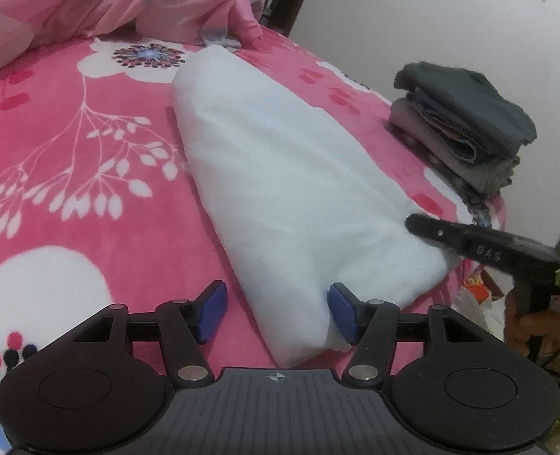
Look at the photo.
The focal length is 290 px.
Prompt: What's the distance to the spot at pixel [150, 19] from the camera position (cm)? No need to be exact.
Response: Roughly 40cm

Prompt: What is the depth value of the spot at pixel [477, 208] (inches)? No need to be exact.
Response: Roughly 16in

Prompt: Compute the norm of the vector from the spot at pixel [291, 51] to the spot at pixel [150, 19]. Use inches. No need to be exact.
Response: Roughly 17in

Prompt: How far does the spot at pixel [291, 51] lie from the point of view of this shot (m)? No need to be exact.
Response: Roughly 0.71m

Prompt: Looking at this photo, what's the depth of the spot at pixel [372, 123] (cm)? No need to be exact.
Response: Roughly 48cm

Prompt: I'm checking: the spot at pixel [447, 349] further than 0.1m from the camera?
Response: Nope

